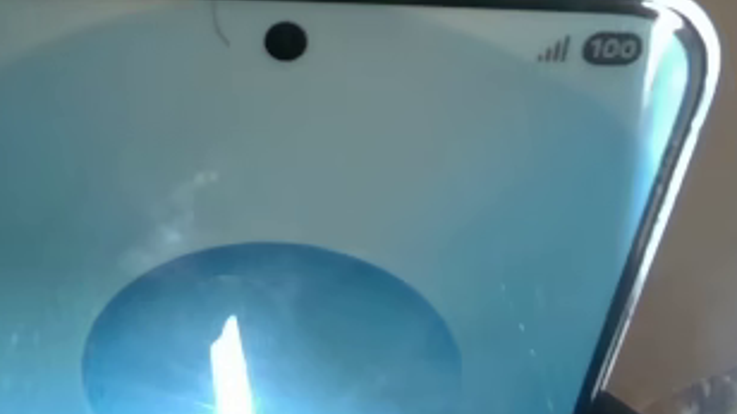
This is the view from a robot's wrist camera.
<question>Between the point at (594, 408) and the point at (142, 393), what's the distance (inches)? A rough figure will do. Just the number.</question>
<answer>2</answer>
<question>dist the phone at (271, 259) to the point at (190, 34) (inches)? A rough figure will do. Just the number.</question>
<answer>1</answer>
<question>What's the z-distance of the phone at (271, 259) from the camera (inches)? A rough figure will do. Just the number.</question>
<answer>3</answer>
<question>Distance from camera to the point at (142, 393) minus distance to the point at (190, 34): what is it (inches)? A rough figure will do. Just the number.</question>
<answer>1</answer>
<question>i need the depth for the point at (410, 314)
(in inches) A rough figure will do. Just the number.</question>
<answer>3</answer>
